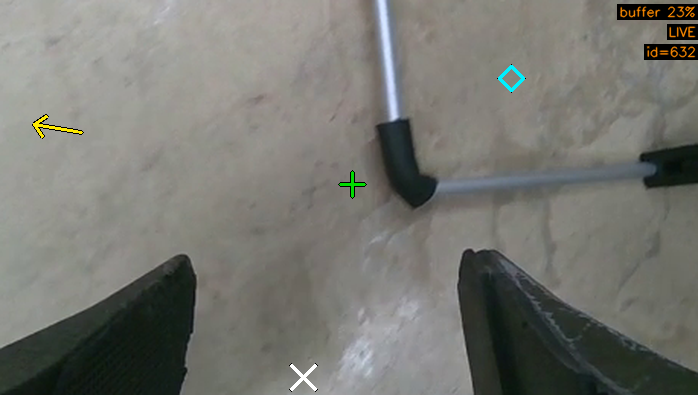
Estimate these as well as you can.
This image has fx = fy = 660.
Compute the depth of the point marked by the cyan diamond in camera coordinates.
~21.2 centimetres.
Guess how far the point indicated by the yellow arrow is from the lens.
~17.4 centimetres.
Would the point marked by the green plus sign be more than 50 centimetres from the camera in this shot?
No.
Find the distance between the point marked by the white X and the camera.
~19.4 centimetres.
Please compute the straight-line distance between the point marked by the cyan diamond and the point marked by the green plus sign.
~6.4 centimetres.
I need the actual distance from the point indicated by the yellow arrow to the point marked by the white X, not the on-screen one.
~10.2 centimetres.
